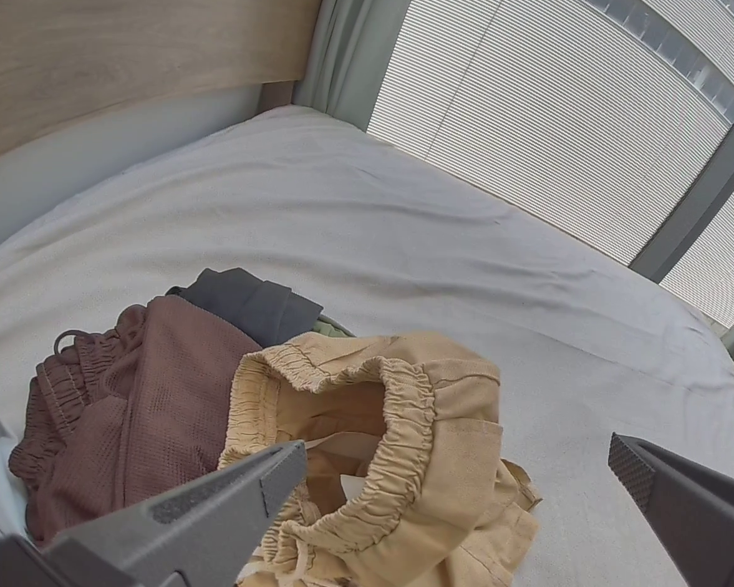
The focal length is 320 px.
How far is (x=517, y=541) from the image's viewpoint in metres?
0.23

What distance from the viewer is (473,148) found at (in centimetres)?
108.5

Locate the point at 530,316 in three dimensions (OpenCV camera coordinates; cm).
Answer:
(29.4, 4.4, 53.9)

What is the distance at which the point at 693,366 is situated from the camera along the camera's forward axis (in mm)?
605

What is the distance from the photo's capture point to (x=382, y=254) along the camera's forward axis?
537mm

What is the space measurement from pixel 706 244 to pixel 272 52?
178.3cm

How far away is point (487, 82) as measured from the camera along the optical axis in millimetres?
936

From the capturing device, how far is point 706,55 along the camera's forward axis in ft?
1.90

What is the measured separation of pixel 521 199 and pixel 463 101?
446 mm

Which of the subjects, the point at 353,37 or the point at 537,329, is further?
the point at 353,37

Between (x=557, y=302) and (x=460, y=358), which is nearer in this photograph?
(x=460, y=358)

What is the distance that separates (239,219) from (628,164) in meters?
1.34

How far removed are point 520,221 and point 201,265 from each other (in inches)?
34.08

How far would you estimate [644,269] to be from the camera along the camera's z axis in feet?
3.58

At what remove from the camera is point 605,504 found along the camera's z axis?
29.0cm

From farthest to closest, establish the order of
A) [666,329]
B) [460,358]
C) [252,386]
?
[666,329] → [252,386] → [460,358]

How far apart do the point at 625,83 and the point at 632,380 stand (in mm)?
1063

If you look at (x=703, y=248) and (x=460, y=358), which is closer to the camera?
(x=460, y=358)

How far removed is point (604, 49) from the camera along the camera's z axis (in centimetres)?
73.9

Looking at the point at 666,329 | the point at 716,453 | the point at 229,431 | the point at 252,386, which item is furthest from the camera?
the point at 666,329

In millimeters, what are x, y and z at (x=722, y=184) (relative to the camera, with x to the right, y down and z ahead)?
(1355, -434, 730)

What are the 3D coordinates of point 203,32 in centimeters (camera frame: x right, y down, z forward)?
(-35.9, -50.4, 52.6)

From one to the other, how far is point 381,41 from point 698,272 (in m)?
1.62
